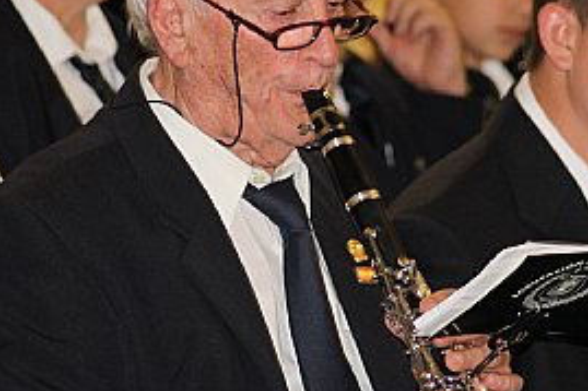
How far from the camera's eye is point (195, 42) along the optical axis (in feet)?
23.5

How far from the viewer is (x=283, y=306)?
7.04m

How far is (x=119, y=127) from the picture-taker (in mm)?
7025

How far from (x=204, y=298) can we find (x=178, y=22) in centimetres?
67

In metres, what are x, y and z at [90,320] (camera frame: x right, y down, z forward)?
(-0.30, 0.19, 6.54)

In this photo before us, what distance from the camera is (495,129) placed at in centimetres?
863

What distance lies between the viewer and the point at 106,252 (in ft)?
21.8

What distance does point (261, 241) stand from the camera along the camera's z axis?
7.12m

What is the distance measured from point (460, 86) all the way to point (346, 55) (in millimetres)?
557

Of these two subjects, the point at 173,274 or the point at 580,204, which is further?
the point at 580,204

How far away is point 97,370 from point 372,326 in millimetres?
824

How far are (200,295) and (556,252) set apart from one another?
609 mm

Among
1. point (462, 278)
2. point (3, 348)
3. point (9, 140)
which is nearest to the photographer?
point (3, 348)

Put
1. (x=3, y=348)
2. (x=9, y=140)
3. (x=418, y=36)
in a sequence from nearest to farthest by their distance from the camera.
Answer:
(x=3, y=348), (x=9, y=140), (x=418, y=36)

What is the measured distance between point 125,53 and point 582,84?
7.43 ft

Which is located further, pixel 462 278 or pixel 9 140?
pixel 9 140

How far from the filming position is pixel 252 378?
667 centimetres

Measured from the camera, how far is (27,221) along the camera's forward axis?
6584mm

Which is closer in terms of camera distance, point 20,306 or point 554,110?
point 20,306

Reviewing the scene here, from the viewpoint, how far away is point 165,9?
285 inches

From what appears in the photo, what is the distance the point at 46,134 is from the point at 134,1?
96.5 inches

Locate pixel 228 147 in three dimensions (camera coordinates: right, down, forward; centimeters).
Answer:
(-11, -8, 714)

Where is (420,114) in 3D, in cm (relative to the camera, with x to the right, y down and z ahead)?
(35, -22, 1210)
